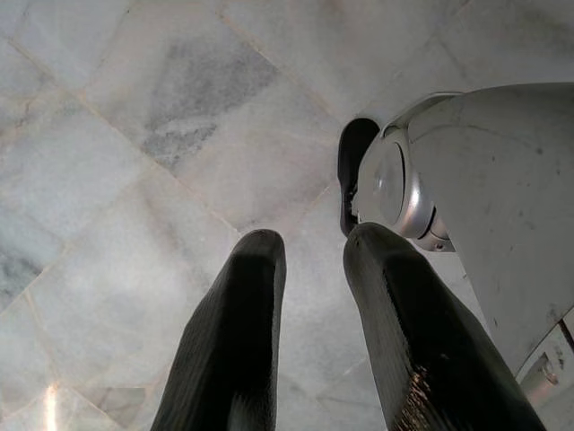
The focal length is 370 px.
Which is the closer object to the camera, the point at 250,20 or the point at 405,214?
the point at 405,214

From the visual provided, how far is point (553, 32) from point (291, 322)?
24.32 inches

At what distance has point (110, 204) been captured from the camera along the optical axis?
0.643m

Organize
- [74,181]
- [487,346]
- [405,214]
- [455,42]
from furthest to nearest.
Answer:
1. [74,181]
2. [455,42]
3. [405,214]
4. [487,346]

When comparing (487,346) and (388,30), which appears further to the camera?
(388,30)

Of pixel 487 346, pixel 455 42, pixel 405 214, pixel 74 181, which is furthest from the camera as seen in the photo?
pixel 74 181

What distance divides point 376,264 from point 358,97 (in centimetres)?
55.0

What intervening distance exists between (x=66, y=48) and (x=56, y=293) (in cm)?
43.3

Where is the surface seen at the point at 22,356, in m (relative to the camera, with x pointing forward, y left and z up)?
(0.702, 0.517, -0.279)

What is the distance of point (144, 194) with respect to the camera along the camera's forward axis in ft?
2.085

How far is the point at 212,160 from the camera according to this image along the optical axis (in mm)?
617

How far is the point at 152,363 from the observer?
0.683 m

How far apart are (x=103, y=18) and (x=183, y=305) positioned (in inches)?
19.75

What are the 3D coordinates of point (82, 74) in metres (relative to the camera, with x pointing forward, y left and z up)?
(0.608, 0.346, 0.231)

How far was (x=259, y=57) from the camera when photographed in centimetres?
58.3

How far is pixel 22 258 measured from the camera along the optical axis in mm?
670

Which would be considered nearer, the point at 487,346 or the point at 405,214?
the point at 487,346

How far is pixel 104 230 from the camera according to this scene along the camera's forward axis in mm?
651

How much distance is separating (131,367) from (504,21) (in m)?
0.866

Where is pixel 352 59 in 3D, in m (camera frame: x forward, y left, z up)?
(0.573, -0.098, 0.241)

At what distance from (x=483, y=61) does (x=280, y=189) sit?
37.4 cm

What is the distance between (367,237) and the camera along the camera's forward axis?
8.8 centimetres

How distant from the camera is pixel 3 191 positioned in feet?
2.141
